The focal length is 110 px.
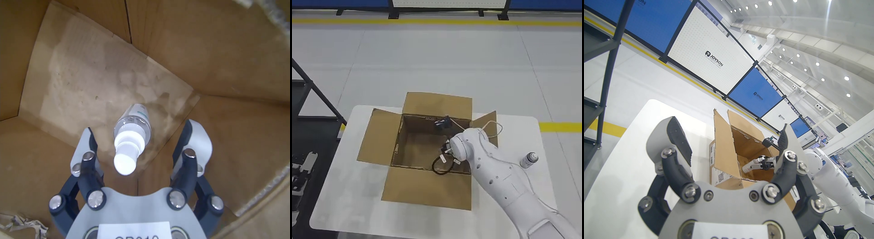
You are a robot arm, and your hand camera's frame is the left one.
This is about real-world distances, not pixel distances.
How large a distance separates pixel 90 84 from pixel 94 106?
39mm

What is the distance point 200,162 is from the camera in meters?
0.076

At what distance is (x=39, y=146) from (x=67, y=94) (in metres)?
0.105

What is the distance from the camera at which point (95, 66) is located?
18.2 cm

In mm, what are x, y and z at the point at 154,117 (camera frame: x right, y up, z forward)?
(20, -5, 204)

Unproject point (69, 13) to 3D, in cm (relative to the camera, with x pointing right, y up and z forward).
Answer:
(-11.7, 16.1, 16.0)

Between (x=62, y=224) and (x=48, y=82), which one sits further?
(x=48, y=82)

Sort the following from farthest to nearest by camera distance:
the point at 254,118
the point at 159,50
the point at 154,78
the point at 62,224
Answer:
1. the point at 154,78
2. the point at 159,50
3. the point at 254,118
4. the point at 62,224

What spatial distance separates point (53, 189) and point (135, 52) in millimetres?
242

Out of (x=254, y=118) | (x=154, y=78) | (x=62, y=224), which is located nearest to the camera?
(x=62, y=224)

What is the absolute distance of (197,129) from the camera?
91 millimetres

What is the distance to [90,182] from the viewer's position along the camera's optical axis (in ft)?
0.219

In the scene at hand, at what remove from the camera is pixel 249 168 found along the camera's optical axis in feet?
0.255

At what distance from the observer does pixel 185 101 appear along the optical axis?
0.639 ft

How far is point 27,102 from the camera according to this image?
0.646ft

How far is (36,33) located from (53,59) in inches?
1.84

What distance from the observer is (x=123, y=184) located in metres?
0.213

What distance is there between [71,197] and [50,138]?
0.637 feet

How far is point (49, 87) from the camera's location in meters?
0.191

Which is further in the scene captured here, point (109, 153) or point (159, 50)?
point (109, 153)

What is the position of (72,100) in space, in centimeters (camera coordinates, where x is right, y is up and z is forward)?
(-12.9, 2.7, 19.8)

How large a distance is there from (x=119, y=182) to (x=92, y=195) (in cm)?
17.4

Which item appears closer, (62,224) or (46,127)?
(62,224)
